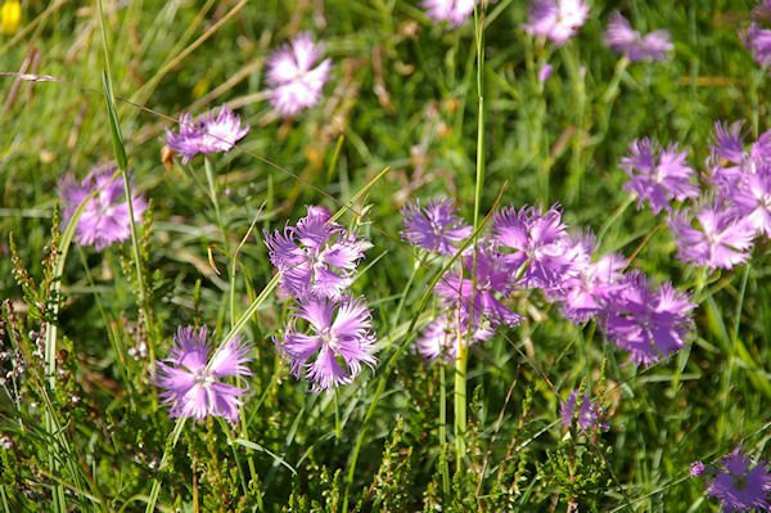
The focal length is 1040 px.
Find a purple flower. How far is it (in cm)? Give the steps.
Position in the image: (315, 255)
Opposite edges: (267, 248), (359, 260)
Size in the image = sqrt((359 - 267)^2 + (260 - 248)^2) = 93 px
Real size: about 3.3 cm
Distance = focal length * real size / size in the image = 1040 * 3.3 / 93 = 36.9 cm
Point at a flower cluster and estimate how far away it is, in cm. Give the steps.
Position in the image: (545, 270)
Opposite edges: (404, 237), (691, 319)
Size in the image = sqrt((691 - 404)^2 + (319 - 237)^2) = 298 px
Real size: about 11.3 cm
Distance = focal length * real size / size in the image = 1040 * 11.3 / 298 = 39.4 cm
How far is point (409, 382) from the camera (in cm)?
40.7
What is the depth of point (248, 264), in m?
0.517
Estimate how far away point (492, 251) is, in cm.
38.9
